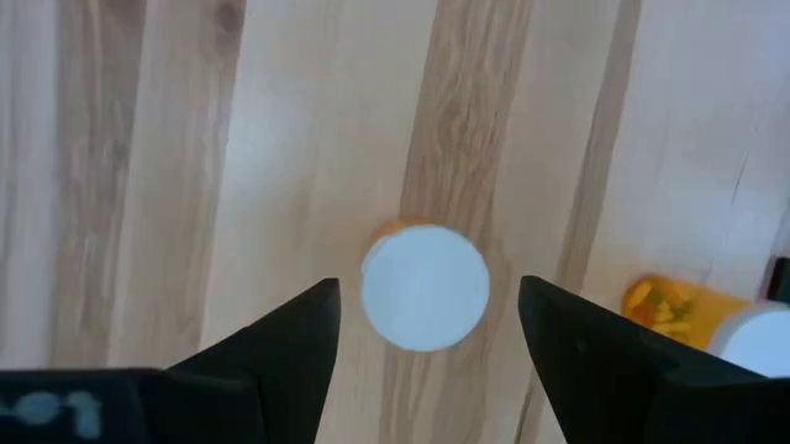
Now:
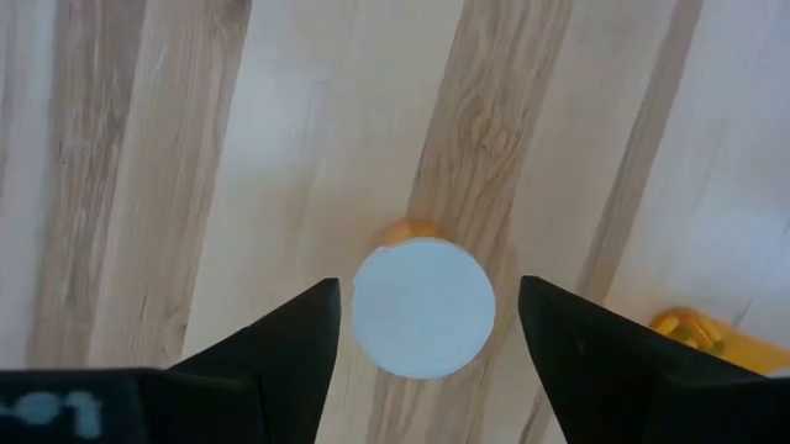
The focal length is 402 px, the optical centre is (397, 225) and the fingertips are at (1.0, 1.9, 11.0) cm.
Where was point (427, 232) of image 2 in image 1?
[423, 221]
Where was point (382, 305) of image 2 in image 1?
[391, 284]
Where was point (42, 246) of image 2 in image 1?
[55, 272]
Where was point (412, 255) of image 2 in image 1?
[414, 242]
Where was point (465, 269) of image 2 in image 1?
[460, 251]
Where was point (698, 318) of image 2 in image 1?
[668, 283]
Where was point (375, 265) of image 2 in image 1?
[382, 251]
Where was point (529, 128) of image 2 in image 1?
[502, 126]
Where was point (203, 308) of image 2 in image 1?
[214, 318]
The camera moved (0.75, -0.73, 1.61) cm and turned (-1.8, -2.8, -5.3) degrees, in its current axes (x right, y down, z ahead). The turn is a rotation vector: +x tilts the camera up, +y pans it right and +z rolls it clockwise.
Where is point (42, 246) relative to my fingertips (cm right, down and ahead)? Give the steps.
Same point in image 1: (55, 272)
Lens distortion: small
Without the rotation = (55, 272) rotated by (1.8, 2.8, 5.3) degrees = (86, 228)
Shift in x = 86 − 42 = 44 px
Pixels from centre = 86 − 397 = -311 px
Depth = (focal length × move right − pixels from centre × move ahead) / shift = (402 × 0.75 − (-311) × 1.61) / 44 = (301.5 − (-500.71)) / 44 = 802.21 / 44 = 18.2 cm
Right of the camera ≈ -16.3 cm
Down from the camera ≈ 0.9 cm
Offset = (right, down, depth) − fingertips = (-16.3, 0.9, 18.2) − (1.0, 1.9, 11.0) = (-17.3, -1.0, 7.2) cm
Is that point where the fingertips would close? no
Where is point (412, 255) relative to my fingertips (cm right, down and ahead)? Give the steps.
Same point in image 1: (414, 242)
Lens distortion: small
Without the rotation = (414, 242) rotated by (1.8, 2.8, 5.3) degrees = (433, 232)
Shift in y = 232 − 255 = -23 px
Pixels from centre = 232 − 225 = 7 px
Depth = (focal length × move down − pixels from centre × move ahead) / shift = (402 × (-0.73) − 7 × 1.61) / (-23) = (-293.46 − 11.27) / (-23) = -304.73 / (-23) = 13.2 cm
Right of the camera = (x − centre x) × depth / focal length = (412 − 397) × 13.2 / 402 = 0.5 cm
Down from the camera = (y − centre y) × depth / focal length = (255 − 225) × 13.2 / 402 = 1.0 cm
Offset = (right, down, depth) − fingertips = (0.5, 1.0, 13.2) − (1.0, 1.9, 11.0) = (-0.5, -0.9, 2.2) cm
Is that point where the fingertips would close? no
